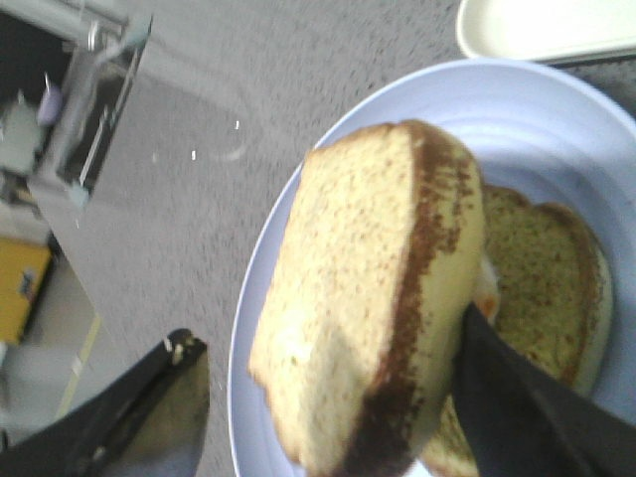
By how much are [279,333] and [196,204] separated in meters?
0.316

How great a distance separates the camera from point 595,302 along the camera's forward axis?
0.146m

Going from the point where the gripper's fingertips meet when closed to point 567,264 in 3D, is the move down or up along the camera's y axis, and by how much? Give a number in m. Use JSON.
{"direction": "up", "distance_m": 0.020}

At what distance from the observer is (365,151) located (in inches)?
5.59

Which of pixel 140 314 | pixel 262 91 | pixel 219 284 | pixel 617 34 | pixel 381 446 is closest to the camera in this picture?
pixel 381 446

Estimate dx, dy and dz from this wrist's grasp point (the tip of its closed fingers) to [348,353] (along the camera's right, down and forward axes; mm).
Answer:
(5, -1, 2)

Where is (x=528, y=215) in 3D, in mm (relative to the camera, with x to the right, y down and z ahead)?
(72, -4, 166)

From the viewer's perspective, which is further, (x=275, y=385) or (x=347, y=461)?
(x=275, y=385)

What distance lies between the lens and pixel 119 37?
3.656ft

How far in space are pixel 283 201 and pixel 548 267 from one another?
0.510 feet

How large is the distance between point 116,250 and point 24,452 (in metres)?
0.596

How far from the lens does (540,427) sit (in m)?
0.073

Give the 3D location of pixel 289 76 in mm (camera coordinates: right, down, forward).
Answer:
(-20, -120, 389)

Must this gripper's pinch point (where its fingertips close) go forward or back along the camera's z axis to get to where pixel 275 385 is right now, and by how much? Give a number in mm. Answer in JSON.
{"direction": "forward", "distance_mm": 46}

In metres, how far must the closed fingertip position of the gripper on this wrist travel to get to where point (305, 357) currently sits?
0.030

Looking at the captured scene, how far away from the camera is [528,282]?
158 mm

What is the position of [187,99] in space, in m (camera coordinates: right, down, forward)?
(-0.151, -0.151, 0.582)

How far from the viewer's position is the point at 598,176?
16.3cm

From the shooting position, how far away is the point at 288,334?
0.531 ft

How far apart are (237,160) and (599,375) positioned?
32.5 cm

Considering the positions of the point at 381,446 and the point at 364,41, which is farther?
the point at 364,41

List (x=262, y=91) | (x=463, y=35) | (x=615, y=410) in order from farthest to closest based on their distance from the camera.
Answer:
(x=262, y=91), (x=463, y=35), (x=615, y=410)

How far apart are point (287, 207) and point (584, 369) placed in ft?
0.567

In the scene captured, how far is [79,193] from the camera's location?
0.952 metres

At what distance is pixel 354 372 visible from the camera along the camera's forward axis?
11.4 centimetres

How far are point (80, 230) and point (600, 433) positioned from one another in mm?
876

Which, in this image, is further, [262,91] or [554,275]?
[262,91]
